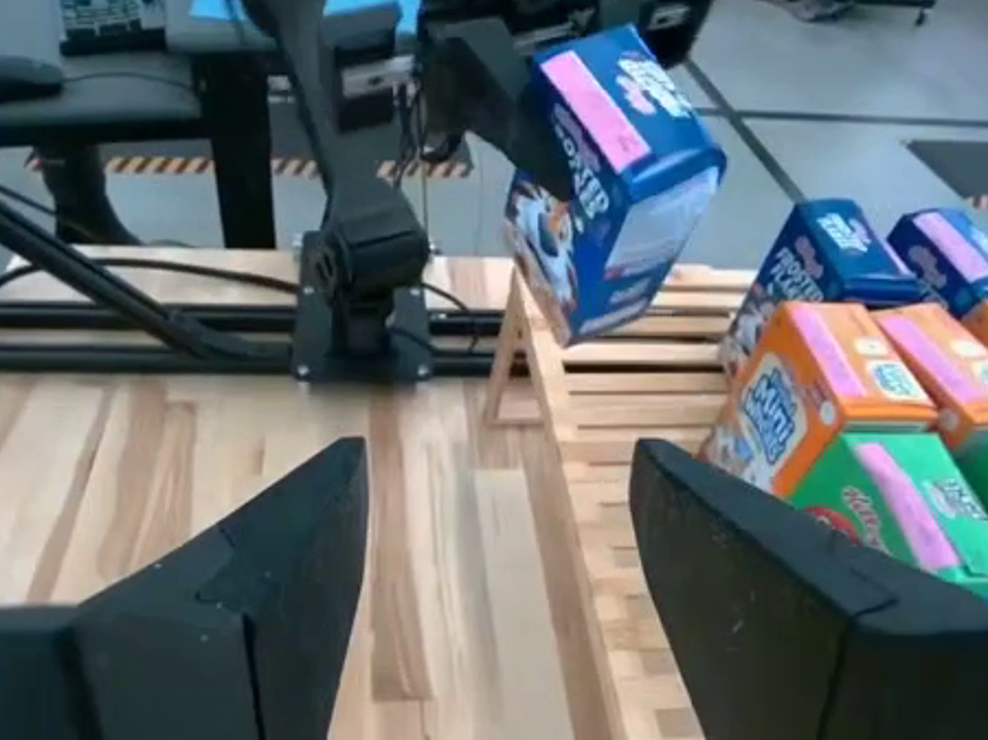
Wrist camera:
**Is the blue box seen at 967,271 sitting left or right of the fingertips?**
right

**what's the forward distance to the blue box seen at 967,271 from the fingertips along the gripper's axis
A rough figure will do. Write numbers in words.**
twenty-seven centimetres

